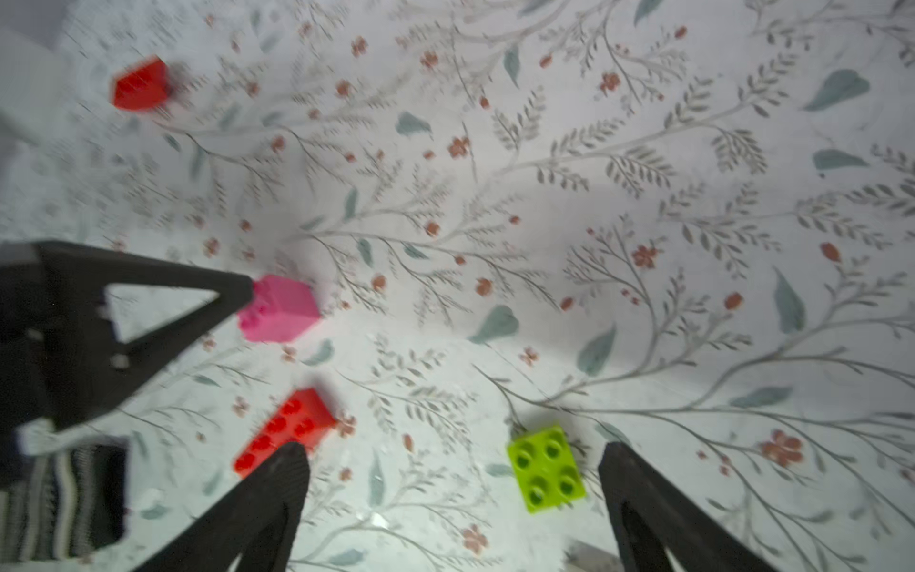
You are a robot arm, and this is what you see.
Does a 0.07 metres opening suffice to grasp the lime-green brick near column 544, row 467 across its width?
Yes.
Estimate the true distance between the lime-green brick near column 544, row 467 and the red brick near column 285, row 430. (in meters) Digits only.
0.167
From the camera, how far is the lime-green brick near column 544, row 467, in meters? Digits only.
0.165
